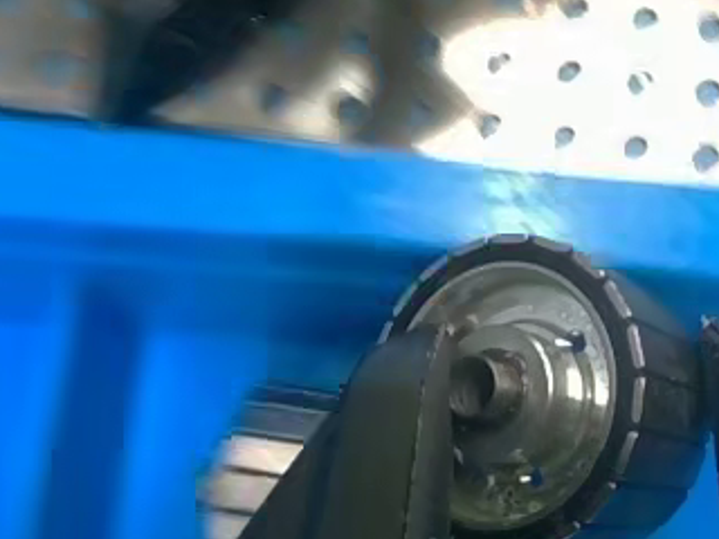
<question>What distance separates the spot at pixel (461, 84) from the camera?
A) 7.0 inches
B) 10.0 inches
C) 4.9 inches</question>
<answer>A</answer>
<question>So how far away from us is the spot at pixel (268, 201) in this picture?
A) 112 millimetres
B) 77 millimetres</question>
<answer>A</answer>
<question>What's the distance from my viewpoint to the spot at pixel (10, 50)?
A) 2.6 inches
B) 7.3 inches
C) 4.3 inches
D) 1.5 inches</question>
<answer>B</answer>
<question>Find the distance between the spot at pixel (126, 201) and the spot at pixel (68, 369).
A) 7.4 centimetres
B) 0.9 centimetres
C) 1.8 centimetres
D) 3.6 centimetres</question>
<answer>D</answer>
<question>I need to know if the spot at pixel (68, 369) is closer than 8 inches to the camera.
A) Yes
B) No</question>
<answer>A</answer>
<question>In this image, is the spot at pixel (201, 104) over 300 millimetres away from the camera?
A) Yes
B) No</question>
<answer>B</answer>
